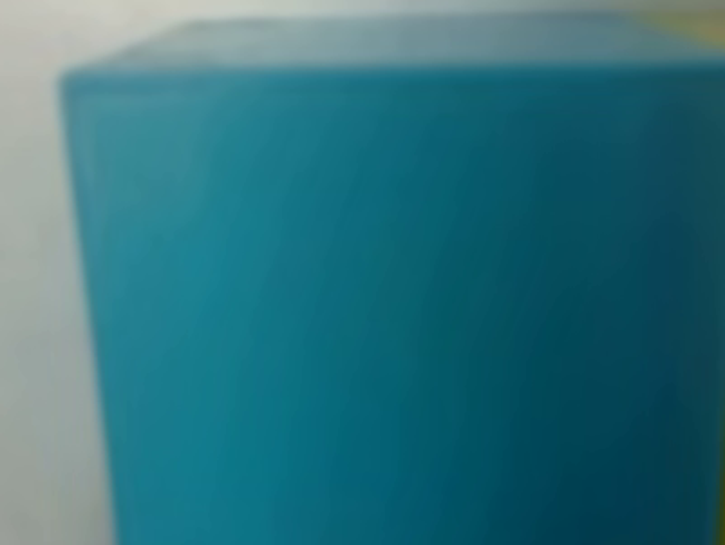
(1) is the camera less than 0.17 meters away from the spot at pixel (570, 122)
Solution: yes
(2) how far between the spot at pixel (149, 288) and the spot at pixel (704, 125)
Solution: 3.7 centimeters
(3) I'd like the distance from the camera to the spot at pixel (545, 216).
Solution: 7.1 centimeters
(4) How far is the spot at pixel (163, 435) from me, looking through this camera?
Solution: 7.5 centimeters
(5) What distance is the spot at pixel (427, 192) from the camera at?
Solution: 7.0 centimeters
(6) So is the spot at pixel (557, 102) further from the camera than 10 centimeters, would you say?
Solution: no
